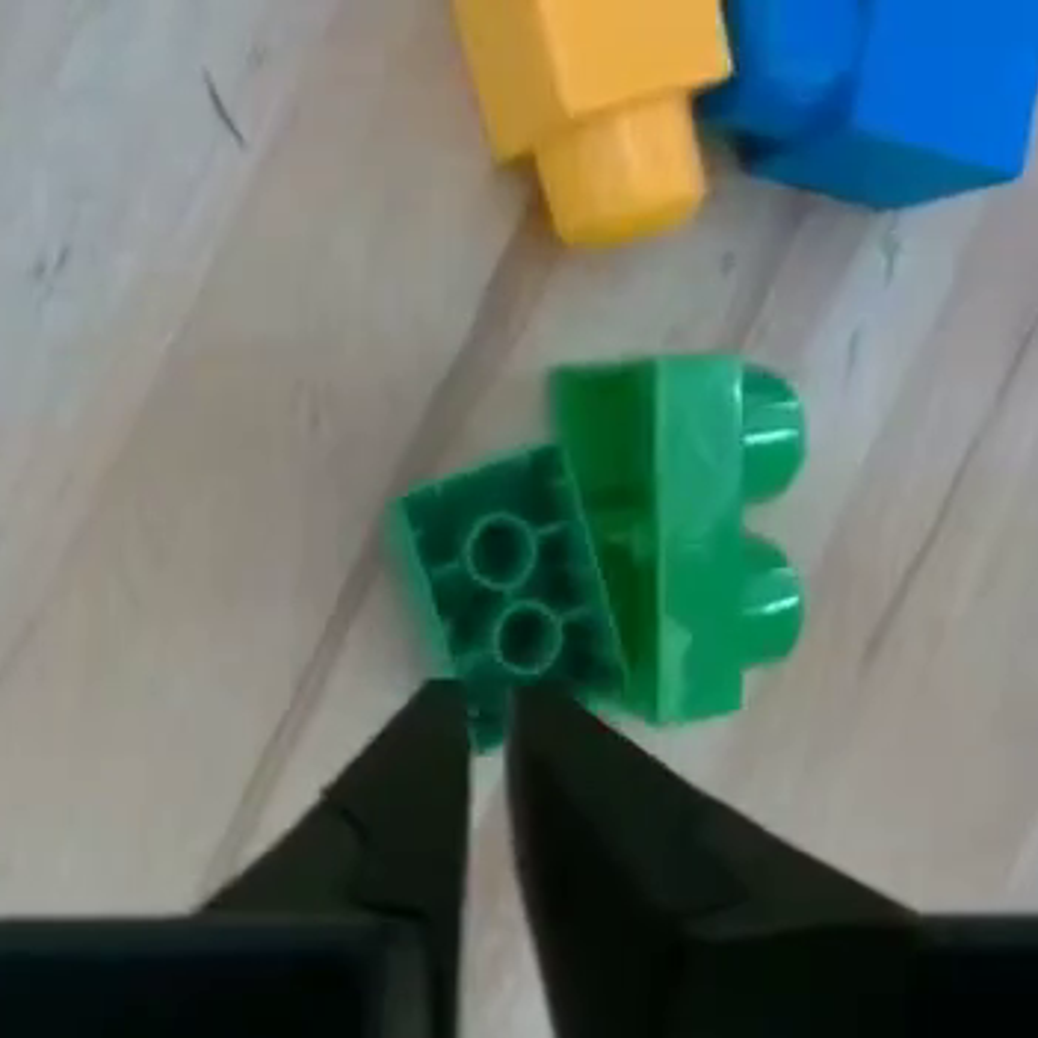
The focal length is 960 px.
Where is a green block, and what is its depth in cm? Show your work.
Position in the image: (684, 424)
Opposite edges: (668, 359), (727, 712)
Apparent size = sqrt((727 - 668)**2 + (712 - 359)**2) = 358 px
True size ~ 6.1 cm
Distance from the camera = focal length * true size / apparent size = 960 * 6.1 / 358 = 16.4 cm
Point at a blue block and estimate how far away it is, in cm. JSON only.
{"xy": [906, 137], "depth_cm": 16.1}
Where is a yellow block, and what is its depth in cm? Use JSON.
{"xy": [592, 69], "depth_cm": 14.4}
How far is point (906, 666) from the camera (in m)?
0.21
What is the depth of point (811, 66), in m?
0.16
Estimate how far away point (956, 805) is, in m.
0.23
